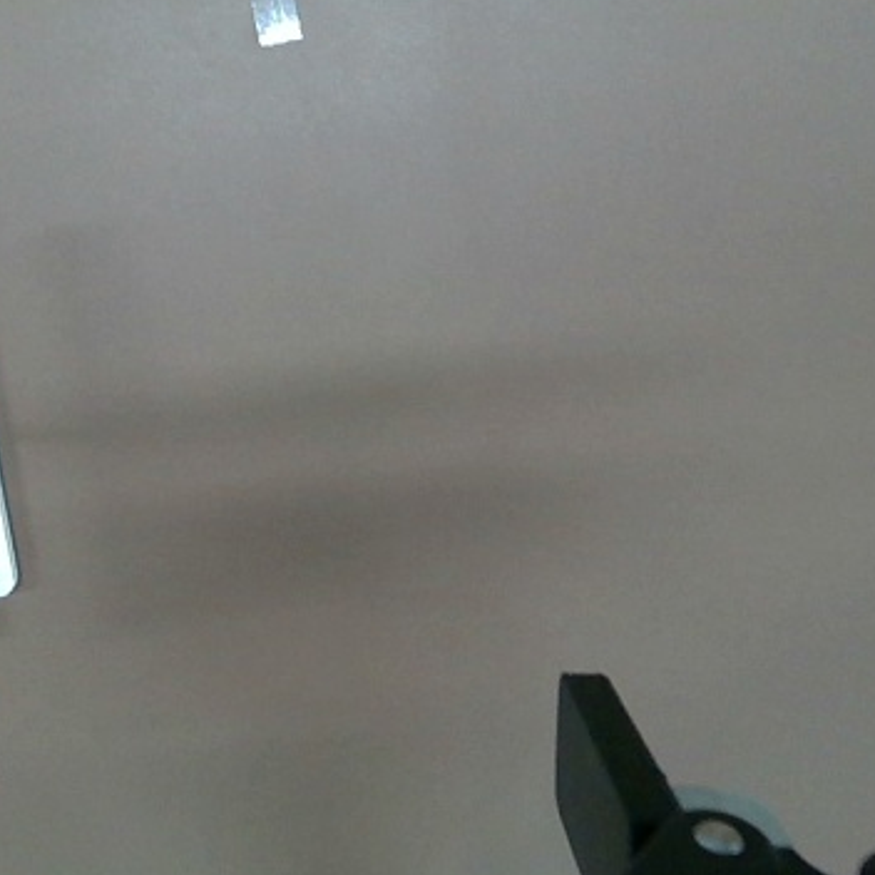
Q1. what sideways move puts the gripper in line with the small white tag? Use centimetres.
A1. left: 2.5cm

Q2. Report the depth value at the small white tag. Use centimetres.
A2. 53.7cm

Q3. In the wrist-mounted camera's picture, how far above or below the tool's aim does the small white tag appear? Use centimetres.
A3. up: 20.3cm

